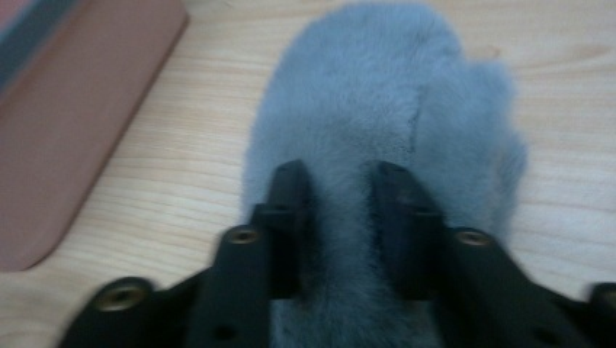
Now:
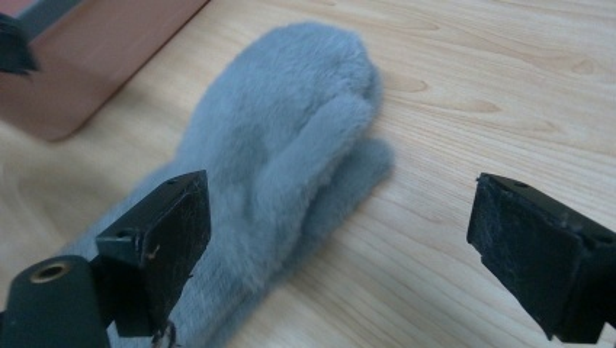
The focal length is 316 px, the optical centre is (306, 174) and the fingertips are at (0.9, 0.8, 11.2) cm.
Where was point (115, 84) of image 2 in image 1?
[89, 174]
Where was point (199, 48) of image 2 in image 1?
[190, 92]
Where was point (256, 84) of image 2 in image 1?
[339, 98]
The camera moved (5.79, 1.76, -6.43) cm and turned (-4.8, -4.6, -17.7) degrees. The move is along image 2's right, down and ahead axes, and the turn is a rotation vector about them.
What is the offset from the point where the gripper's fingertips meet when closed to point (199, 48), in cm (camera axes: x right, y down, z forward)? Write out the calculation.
Same point in image 1: (190, 92)
Lens distortion: small
Corrected for the turn = (190, 92) rotated by (4.8, 4.6, 17.7) degrees = (249, 38)
Shift in x = 249 − 199 = 50 px
Pixels from centre = 249 − 306 = -57 px
Depth = (focal length × move right − pixels from centre × move ahead) / shift = (316 × 5.79 − (-57) × (-6.43)) / 50 = (1829.64 − 366.51) / 50 = 1463.13 / 50 = 29.3 cm
Right of the camera ≈ -9.9 cm
Down from the camera ≈ -11.8 cm
Offset = (right, down, depth) − fingertips = (-9.9, -11.8, 29.3) − (0.9, 0.8, 11.2) = (-10.8, -12.6, 18.1) cm
Between the fingers? no
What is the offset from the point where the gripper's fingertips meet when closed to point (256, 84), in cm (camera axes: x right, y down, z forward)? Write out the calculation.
Same point in image 1: (339, 98)
Lens distortion: small
Corrected for the turn = (339, 98) rotated by (4.8, 4.6, 17.7) degrees = (392, 87)
Shift in x = 392 − 256 = 136 px
Pixels from centre = 392 − 306 = 86 px
Depth = (focal length × move right − pixels from centre × move ahead) / shift = (316 × 5.79 − 86 × (-6.43)) / 136 = (1829.64 − (-552.98)) / 136 = 2382.62 / 136 = 17.5 cm
Right of the camera = (x − centre x) × depth / focal length = (256 − 306) × 17.5 / 316 = -2.8 cm
Down from the camera = (y − centre y) × depth / focal length = (84 − 174) × 17.5 / 316 = -5.0 cm
Offset = (right, down, depth) − fingertips = (-2.8, -5.0, 17.5) − (0.9, 0.8, 11.2) = (-3.7, -5.8, 6.3) cm
Between the fingers? no
